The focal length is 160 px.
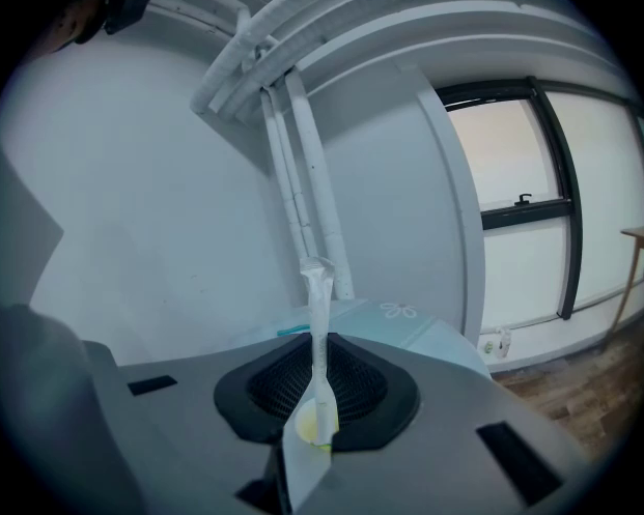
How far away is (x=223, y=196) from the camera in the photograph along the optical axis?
0.759 m

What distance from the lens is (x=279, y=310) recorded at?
0.984m

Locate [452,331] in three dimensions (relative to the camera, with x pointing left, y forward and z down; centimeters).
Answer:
(-33.2, 31.0, 18.6)

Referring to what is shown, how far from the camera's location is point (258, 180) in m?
0.975

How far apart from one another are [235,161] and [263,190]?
26.8cm

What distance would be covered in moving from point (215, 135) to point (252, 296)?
1.024 m

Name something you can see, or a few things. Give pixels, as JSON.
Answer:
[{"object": "thin white straw", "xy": [318, 304]}, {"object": "white wall", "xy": [173, 200]}]

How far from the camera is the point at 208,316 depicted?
0.616 m

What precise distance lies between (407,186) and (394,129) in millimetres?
294

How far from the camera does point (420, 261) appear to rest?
0.694 metres

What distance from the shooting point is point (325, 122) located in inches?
28.96

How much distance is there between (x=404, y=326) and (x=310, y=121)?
91.2cm

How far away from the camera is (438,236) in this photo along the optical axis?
2.077 ft

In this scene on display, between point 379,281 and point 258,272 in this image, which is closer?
point 379,281

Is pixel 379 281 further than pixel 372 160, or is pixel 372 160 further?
pixel 379 281

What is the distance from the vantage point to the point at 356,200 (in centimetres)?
77.2

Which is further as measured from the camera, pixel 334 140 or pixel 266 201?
pixel 266 201

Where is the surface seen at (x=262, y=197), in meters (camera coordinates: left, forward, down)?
(0.403, 0.995, -0.412)
